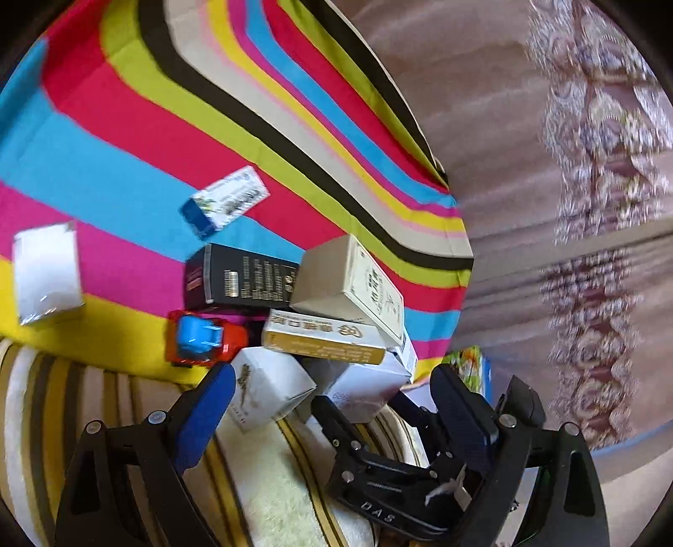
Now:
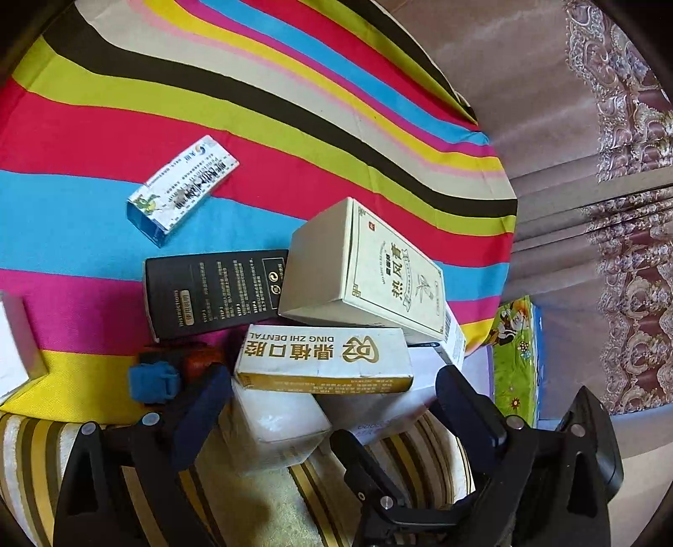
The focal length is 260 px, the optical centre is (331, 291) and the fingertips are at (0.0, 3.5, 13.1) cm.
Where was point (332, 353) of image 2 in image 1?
[332, 329]
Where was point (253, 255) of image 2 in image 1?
[277, 261]
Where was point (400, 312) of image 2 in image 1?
[375, 313]
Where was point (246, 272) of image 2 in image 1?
[272, 271]
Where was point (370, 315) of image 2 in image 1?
[357, 310]
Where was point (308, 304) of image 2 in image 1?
[316, 295]
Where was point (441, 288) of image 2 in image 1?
[401, 310]
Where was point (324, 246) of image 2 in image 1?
[331, 261]
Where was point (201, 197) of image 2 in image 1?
[243, 212]
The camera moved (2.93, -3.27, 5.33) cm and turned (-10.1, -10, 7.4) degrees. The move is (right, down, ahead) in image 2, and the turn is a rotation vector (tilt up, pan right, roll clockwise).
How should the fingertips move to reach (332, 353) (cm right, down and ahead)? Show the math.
In image 1: (332, 329)
Lens distortion: small
Without the rotation = (332, 329) rotated by (10.1, 10, -7.4) degrees = (380, 280)
Disparity in y = 280 - 353 = -73 px
Pixels from centre = 280 - 291 = -11 px
Depth = (focal length * move down - pixels from centre * move ahead) / disparity = (260 * (-3.27) - (-11) * 5.33) / (-73) = (-850.2 - (-58.63)) / (-73) = -791.57 / (-73) = 10.8 cm
Right of the camera = (x - centre x) * depth / focal length = (332 - 331) * 10.8 / 260 = 0.0 cm
Down from the camera = (y - centre y) * depth / focal length = (353 - 291) * 10.8 / 260 = 2.6 cm
From the fingertips = (right, down, depth) - fingertips = (0.0, 2.6, 10.8) - (0.0, 3.5, 13.1) = (0.0, -0.9, -2.3) cm
Would the fingertips close on that exact spot? maybe
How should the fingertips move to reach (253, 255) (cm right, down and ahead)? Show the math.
In image 1: (277, 261)
Lens distortion: small
Without the rotation = (277, 261) rotated by (10.1, 10, -7.4) degrees = (316, 219)
Disparity in x = 316 - 253 = 63 px
Pixels from centre = 316 - 331 = -15 px
Depth = (focal length * move right - pixels from centre * move ahead) / disparity = (260 * 2.93 - (-15) * 5.33) / 63 = (761.8 - (-79.95)) / 63 = 841.75 / 63 = 13.4 cm
Right of the camera = (x - centre x) * depth / focal length = (253 - 331) * 13.4 / 260 = -4.0 cm
Down from the camera = (y - centre y) * depth / focal length = (255 - 291) * 13.4 / 260 = -1.9 cm
From the fingertips = (right, down, depth) - fingertips = (-4.0, -1.9, 13.4) - (0.0, 3.5, 13.1) = (-4.0, -5.4, 0.3) cm
Would the fingertips close on that exact spot? no
